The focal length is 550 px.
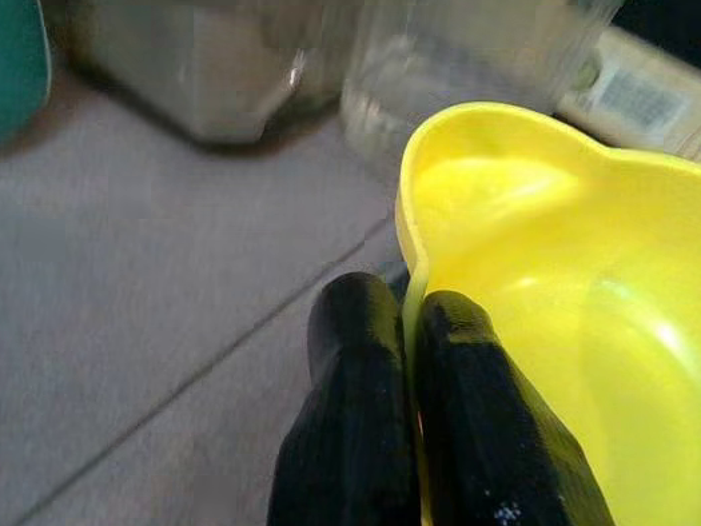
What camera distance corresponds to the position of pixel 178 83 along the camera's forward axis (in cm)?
20.0

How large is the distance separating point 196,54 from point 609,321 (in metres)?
0.16

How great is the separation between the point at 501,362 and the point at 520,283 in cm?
9.1

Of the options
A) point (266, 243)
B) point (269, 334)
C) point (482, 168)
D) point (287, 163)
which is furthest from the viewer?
point (287, 163)

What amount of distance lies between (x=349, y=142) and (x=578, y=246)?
0.390 feet

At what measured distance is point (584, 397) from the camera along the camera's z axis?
0.14 metres

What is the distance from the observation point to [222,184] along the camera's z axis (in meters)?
0.21

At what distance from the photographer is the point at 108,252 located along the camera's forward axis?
180 millimetres

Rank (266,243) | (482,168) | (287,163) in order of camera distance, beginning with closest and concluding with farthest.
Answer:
(482,168)
(266,243)
(287,163)

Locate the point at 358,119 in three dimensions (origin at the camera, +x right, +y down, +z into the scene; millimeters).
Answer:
(4, -60, 228)

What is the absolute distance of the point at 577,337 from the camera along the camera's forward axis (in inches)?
5.96

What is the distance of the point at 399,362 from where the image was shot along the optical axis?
0.232 feet

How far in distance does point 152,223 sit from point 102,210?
1.8 cm

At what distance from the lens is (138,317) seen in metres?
0.17

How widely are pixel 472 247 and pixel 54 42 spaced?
17.1 cm

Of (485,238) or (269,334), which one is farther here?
(269,334)

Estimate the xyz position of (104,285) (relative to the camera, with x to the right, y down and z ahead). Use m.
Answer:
(-0.078, 0.007, 0.172)

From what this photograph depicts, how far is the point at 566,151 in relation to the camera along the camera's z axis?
0.448 feet

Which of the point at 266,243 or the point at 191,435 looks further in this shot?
the point at 266,243

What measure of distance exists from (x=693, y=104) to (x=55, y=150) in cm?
25.0

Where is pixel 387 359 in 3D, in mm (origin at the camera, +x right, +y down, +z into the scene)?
(5, 13, 69)

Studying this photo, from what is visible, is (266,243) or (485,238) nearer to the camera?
(485,238)

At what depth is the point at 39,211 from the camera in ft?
0.61
